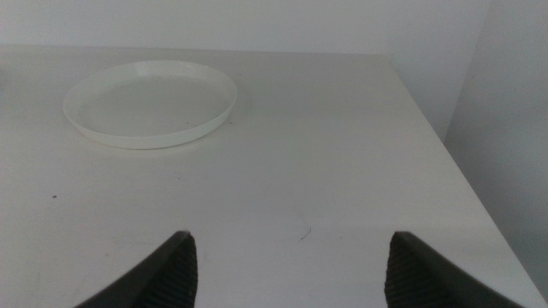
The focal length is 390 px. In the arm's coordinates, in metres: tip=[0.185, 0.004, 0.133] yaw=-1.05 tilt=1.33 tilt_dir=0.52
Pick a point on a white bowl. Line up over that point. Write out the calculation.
White bowl: pixel (150, 102)
Spot straight below the gripper: below the picture
Gap right in the picture: about -0.155 m
Gap up in the picture: about 0.341 m
Picture right, in the arm's axes = (cos(yaw), sin(yaw)) = (cos(-1.05), sin(-1.05)) = (0.498, -0.867)
Picture up, in the arm's axes = (-sin(yaw), cos(yaw)) = (0.867, 0.498)
Move = gap right * picture right + gap up * picture up = -0.155 * (0.498, -0.867) + 0.341 * (0.867, 0.498) = (0.218, 0.304) m
Goal = tip + move = (0.185, 0.004) + (0.218, 0.304) = (0.403, 0.308) m
Distance to move = sqrt(0.218^2 + 0.304^2) = 0.374 m
Lined up before moving (within 0.02 m)? 0.374 >= 0.02, so no
